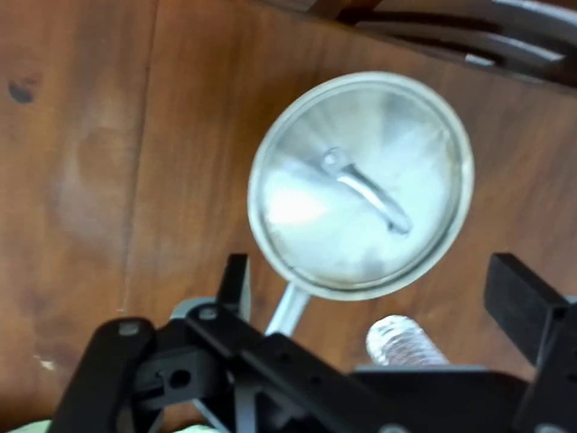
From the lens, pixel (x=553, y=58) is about 52.5 cm away.
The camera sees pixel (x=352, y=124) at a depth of 34.0 cm.
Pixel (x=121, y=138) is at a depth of 39.0 cm.
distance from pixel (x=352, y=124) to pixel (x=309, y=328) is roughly 25.9 cm
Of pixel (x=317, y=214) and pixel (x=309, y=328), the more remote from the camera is pixel (x=309, y=328).
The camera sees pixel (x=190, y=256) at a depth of 44.2 cm.
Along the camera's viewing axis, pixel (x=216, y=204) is 42.9 cm out.
